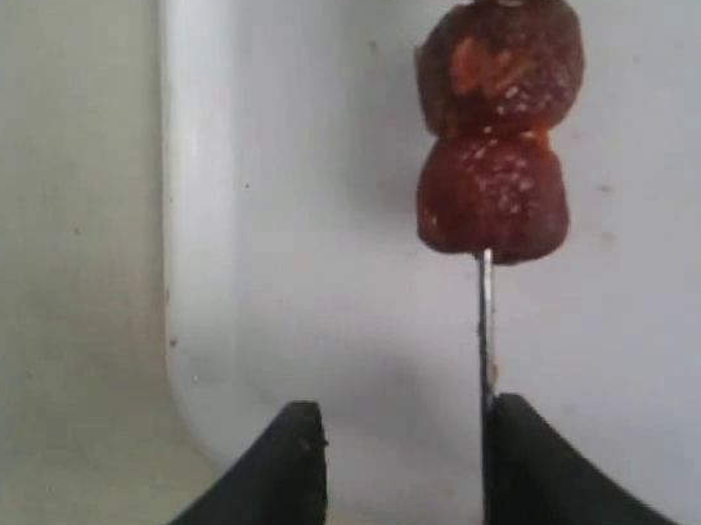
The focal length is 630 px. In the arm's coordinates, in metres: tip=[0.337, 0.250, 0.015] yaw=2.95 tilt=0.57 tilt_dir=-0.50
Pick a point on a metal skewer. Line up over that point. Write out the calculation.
Metal skewer: pixel (486, 451)
Where the gripper would land: (467, 394)
Offset right in the picture ≈ 0.015 m
Offset up in the picture ≈ 0.001 m
Picture right, in the arm's axes = (cos(yaw), sin(yaw)) = (cos(2.95), sin(2.95)) = (-0.982, 0.190)
Picture up, in the arm's axes = (-sin(yaw), cos(yaw)) = (-0.190, -0.982)
Move = offset right × picture right + offset up × picture up = 0.015 × (-0.982, 0.190) + 0.001 × (-0.190, -0.982) = (-0.015, 0.002) m
Goal = tip + move = (0.337, 0.250) + (-0.015, 0.002) = (0.322, 0.252) m
Distance to move = √((-0.015)² + 0.002²) = 0.015 m
Already lined up (within 0.02 m)? 0.015 < 0.02, so yes
